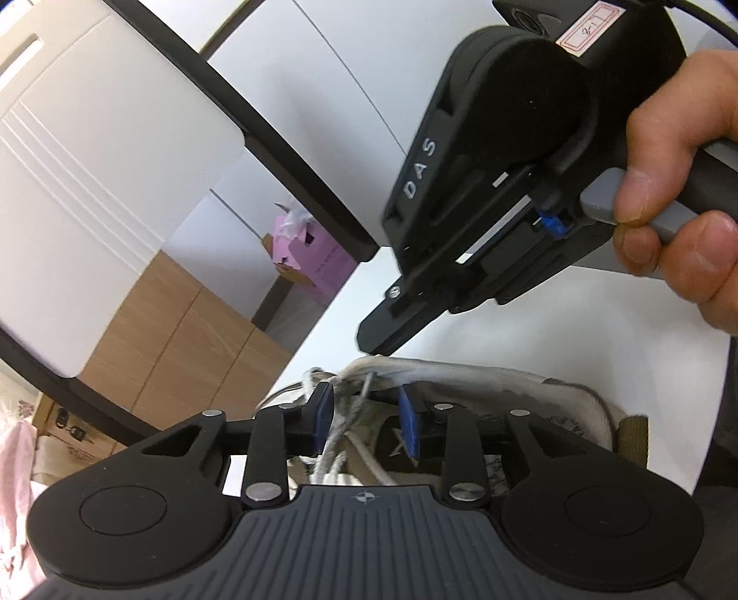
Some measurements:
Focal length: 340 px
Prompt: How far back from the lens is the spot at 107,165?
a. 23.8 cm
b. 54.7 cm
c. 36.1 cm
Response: a

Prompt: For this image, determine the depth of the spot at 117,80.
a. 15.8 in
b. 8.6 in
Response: b

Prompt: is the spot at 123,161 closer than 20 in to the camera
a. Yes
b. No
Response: a

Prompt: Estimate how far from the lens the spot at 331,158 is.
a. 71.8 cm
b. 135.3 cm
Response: a

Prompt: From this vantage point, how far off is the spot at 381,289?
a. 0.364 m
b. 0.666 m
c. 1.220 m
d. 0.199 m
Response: a

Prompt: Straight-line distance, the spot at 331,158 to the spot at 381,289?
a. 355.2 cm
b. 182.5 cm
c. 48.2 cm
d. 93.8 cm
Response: c

